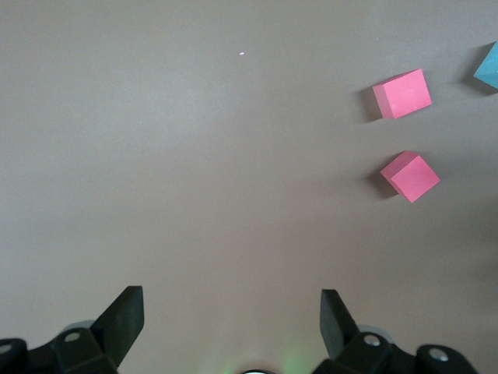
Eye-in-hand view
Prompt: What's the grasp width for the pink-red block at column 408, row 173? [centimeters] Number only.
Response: 6.3

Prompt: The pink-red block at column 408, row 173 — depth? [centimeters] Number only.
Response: 50.8

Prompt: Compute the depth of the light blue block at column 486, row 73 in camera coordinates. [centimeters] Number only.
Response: 48.4

